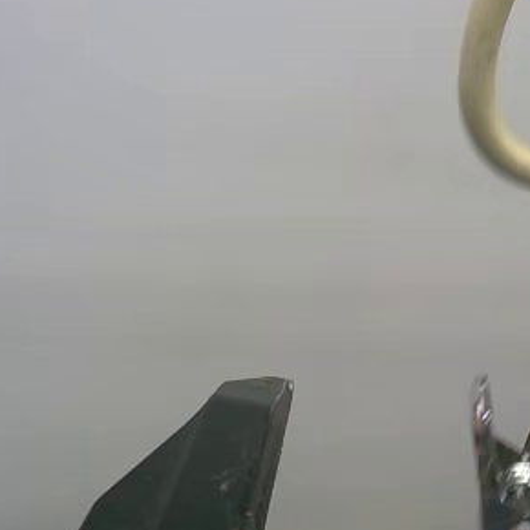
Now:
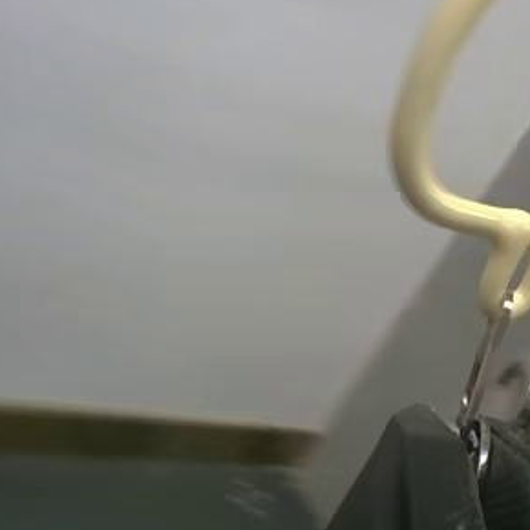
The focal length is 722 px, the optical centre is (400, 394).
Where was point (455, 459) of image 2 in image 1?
on the gripper
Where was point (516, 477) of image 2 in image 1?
on the gripper
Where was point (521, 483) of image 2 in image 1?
on the gripper
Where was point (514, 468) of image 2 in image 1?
on the gripper
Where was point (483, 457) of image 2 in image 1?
on the gripper
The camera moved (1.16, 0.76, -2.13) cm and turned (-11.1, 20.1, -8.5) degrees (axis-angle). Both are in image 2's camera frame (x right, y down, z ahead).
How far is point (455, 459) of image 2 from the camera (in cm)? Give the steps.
In image 1: it moves with the camera, so can't triangulate
Estimated depth ≈ 7.8 cm
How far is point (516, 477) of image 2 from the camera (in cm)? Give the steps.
In image 1: it moves with the camera, so can't triangulate
Estimated depth ≈ 8.0 cm
